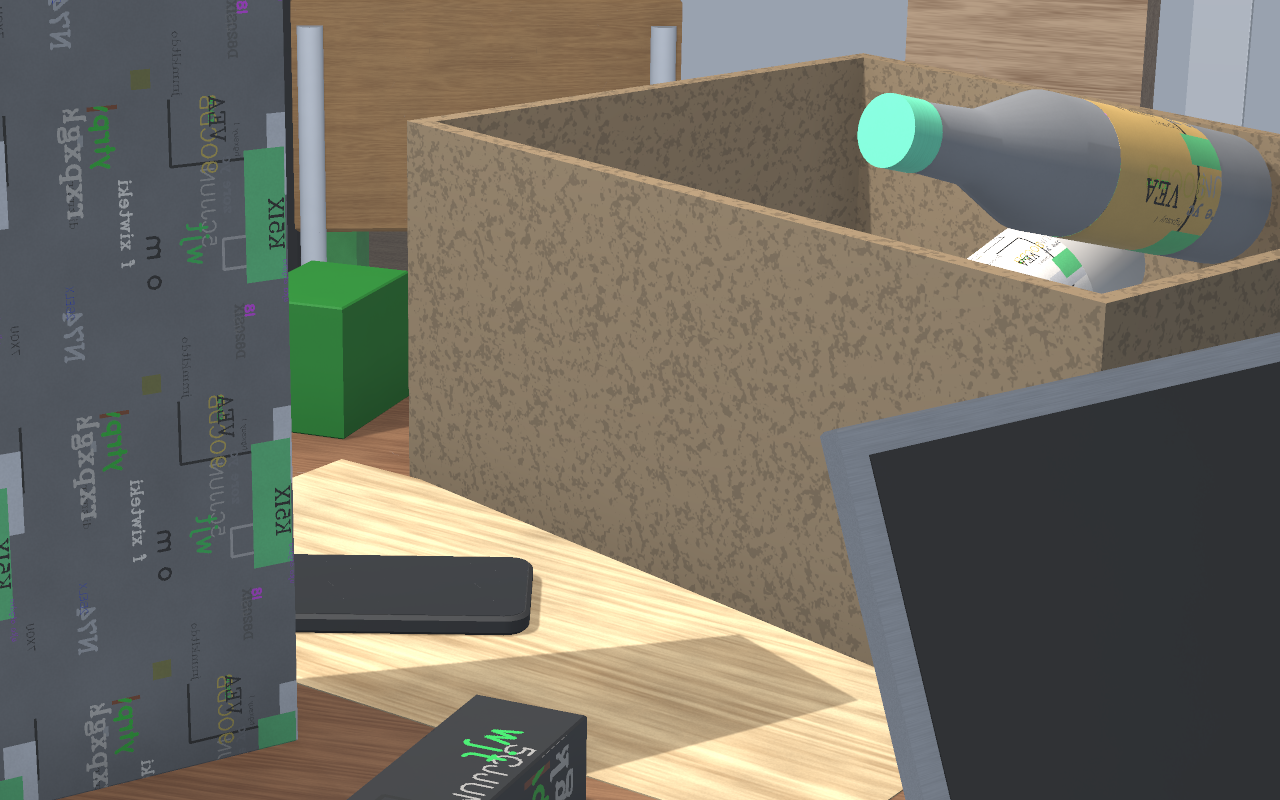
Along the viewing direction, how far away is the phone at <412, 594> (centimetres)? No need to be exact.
110
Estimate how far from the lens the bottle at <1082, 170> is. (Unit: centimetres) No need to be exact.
111
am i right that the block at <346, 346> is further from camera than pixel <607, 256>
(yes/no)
Yes.
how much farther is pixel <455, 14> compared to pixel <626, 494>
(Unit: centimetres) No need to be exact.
173
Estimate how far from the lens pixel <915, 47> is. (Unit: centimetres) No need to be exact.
248
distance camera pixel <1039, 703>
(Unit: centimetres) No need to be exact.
76
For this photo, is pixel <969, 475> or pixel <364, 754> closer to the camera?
pixel <969, 475>
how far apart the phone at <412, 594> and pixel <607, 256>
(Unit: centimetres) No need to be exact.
16
